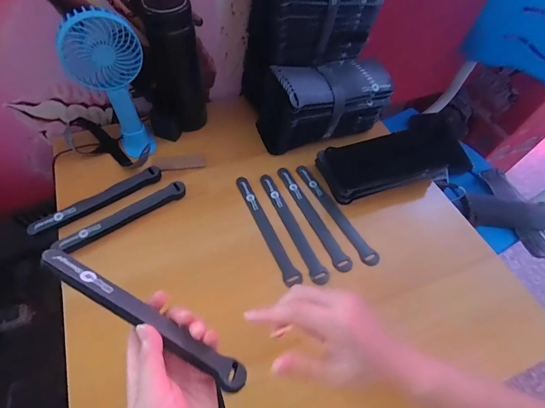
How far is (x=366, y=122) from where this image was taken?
603 mm

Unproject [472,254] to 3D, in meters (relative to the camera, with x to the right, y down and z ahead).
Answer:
(0.328, 0.083, 0.529)

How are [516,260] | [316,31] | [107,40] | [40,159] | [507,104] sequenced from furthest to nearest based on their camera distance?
[516,260], [507,104], [40,159], [316,31], [107,40]

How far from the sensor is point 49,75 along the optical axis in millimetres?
498

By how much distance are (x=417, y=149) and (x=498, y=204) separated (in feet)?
0.691

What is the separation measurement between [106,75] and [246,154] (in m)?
0.252

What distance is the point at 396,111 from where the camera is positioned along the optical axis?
1.224 meters

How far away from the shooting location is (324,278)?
1.451 ft

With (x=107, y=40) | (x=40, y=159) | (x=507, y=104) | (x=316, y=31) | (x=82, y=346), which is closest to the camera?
(x=82, y=346)

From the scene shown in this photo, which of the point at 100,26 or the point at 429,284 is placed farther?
the point at 429,284

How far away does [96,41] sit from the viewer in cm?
41.6

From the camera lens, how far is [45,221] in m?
0.439

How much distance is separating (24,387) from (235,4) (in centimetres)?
103.5

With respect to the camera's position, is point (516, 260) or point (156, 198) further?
point (516, 260)

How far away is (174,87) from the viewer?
515 mm

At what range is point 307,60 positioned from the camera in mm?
560

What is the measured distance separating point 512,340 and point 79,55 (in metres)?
0.788

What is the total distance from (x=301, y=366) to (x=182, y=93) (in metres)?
0.466

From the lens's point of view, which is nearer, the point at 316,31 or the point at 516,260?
the point at 316,31

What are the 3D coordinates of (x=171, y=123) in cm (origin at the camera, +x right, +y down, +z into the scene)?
(-18.7, -14.9, 55.8)

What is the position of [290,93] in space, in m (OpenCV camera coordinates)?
(0.026, -0.175, 0.488)

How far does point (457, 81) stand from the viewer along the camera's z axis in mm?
825

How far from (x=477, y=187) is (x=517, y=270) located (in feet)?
2.482
